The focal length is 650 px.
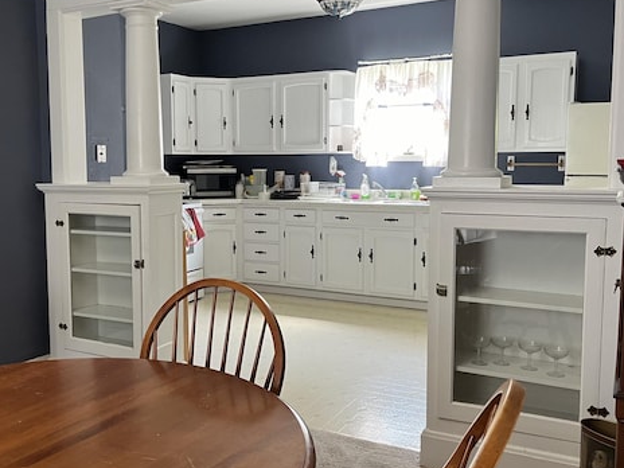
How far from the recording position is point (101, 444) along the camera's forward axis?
4.18ft

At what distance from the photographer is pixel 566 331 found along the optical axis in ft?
8.90

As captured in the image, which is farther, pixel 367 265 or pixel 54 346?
pixel 367 265

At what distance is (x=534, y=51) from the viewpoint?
18.6ft

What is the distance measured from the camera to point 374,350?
14.8 feet

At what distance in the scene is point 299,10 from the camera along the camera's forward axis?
631 cm

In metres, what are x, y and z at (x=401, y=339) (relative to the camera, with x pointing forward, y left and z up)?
(4.78, -0.64, -0.76)

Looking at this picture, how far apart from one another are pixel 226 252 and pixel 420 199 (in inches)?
75.8

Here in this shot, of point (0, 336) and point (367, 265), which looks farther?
point (367, 265)

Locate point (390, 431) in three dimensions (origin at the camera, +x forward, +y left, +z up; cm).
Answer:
(318, -37, -94)

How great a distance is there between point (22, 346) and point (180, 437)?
2878 millimetres

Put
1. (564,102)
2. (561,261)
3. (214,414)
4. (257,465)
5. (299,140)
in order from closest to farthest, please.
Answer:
1. (257,465)
2. (214,414)
3. (561,261)
4. (564,102)
5. (299,140)

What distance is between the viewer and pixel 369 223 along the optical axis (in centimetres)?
577

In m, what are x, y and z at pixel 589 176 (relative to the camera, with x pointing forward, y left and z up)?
(4.53, -1.87, 0.39)

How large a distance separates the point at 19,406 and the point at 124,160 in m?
4.20

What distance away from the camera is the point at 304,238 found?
6106 mm

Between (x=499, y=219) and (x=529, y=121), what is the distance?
325 cm

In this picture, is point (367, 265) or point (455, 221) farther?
point (367, 265)

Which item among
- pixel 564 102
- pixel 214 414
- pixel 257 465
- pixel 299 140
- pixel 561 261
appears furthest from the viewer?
pixel 299 140

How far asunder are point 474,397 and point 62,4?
3.05 m

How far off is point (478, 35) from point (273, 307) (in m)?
3.56

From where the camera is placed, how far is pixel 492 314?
2.84 m

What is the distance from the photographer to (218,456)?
1239 mm
